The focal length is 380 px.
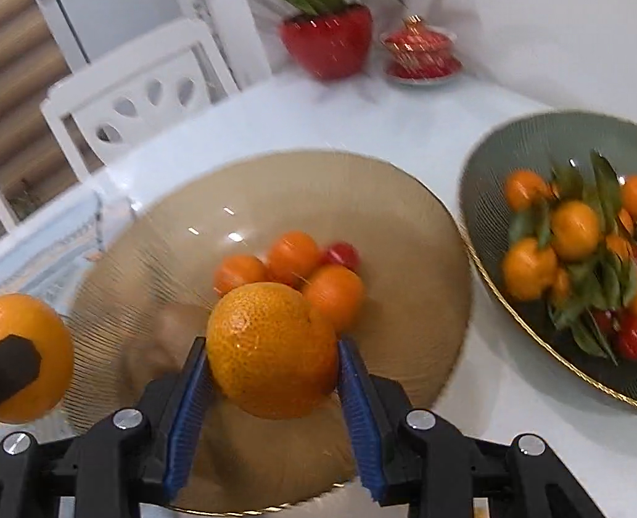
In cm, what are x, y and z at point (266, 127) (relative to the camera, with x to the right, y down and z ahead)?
(-7.1, -18.9, 51.9)

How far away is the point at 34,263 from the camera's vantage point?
399 millimetres

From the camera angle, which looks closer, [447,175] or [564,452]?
[564,452]

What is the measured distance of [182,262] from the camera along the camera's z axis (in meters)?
0.316

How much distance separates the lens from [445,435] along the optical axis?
74mm

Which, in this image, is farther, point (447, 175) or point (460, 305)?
point (447, 175)

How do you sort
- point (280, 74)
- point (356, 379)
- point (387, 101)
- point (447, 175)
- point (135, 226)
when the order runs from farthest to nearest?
point (280, 74) → point (387, 101) → point (447, 175) → point (135, 226) → point (356, 379)

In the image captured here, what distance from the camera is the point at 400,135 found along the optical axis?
17.12 inches

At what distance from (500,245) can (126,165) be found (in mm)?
557

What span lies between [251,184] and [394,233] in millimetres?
130

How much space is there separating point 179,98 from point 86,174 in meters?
0.240

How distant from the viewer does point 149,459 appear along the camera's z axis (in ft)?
0.215

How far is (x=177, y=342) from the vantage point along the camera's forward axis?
0.747 ft

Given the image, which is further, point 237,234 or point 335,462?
point 237,234

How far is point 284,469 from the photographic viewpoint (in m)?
0.192

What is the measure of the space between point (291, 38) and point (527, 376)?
0.554 m

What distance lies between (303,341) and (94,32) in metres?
1.196

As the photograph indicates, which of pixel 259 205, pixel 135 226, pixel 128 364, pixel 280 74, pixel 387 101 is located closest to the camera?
pixel 128 364

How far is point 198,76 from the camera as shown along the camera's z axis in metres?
0.676

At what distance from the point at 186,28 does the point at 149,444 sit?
2.527ft

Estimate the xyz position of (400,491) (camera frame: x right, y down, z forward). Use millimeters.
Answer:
(18, 47, 66)

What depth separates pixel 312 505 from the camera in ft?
0.620

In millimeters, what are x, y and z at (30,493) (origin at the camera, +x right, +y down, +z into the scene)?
(-53, 46, 46)
